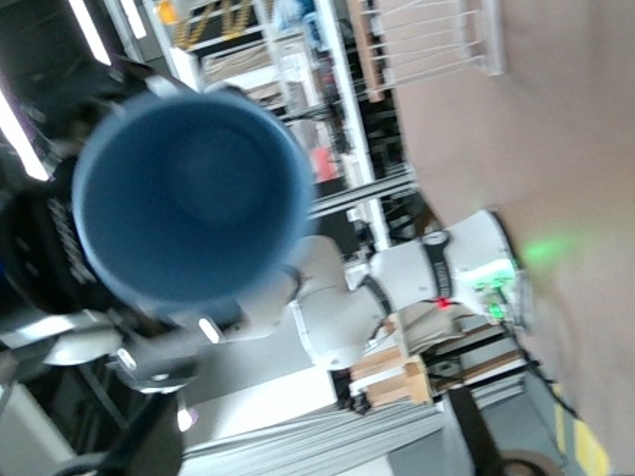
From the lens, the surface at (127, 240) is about 0.205 m away.
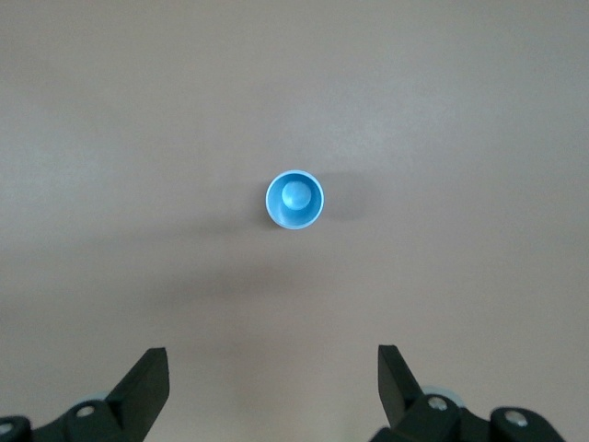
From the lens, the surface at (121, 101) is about 0.574 m away.
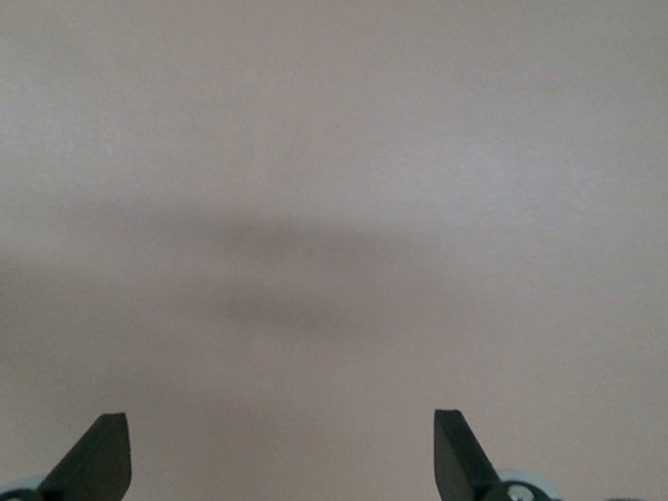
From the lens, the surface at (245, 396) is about 0.561 m away.
